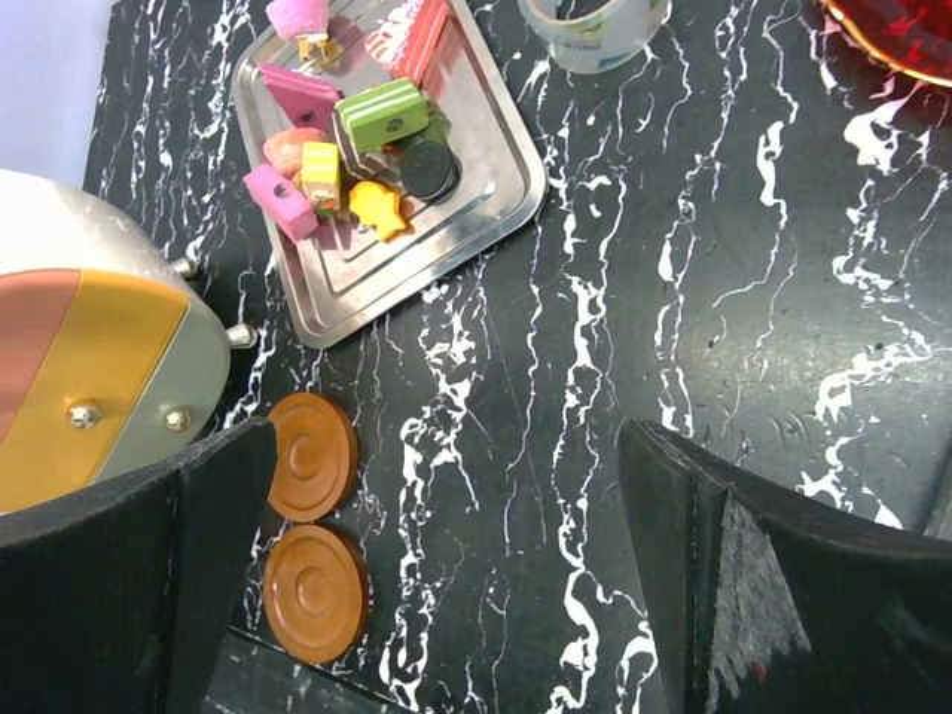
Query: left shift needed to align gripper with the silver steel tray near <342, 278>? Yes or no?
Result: yes
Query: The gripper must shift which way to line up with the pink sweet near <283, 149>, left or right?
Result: left
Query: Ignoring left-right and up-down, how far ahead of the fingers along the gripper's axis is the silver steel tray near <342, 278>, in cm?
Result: 30.3
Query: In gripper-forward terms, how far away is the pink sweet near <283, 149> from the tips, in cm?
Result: 37.8
